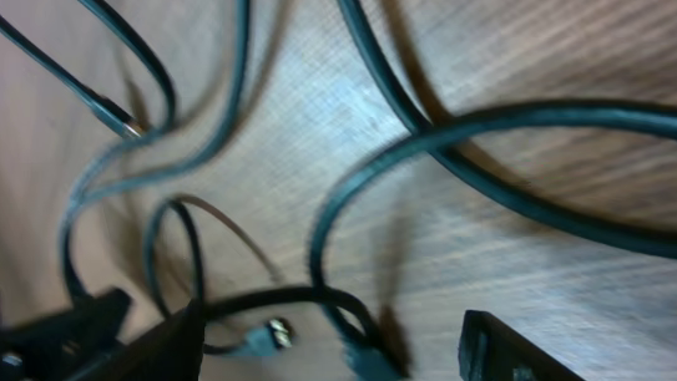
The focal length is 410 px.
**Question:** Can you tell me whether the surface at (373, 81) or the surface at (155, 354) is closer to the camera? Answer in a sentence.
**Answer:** Weighing the surface at (373, 81) against the surface at (155, 354) for camera distance, the nearer is the surface at (155, 354).

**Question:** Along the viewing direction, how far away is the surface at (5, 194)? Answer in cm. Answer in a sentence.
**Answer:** From the viewpoint of this photo, the surface at (5, 194) is 50.6 centimeters away.

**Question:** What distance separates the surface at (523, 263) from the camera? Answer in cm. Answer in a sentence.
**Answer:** The distance from the camera to the surface at (523, 263) is 11.1 centimeters.

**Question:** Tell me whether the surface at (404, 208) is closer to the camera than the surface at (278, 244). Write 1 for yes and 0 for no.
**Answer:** 1

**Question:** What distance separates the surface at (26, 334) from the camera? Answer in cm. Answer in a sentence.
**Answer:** By my estimate, the surface at (26, 334) is 23.9 centimeters from the camera.

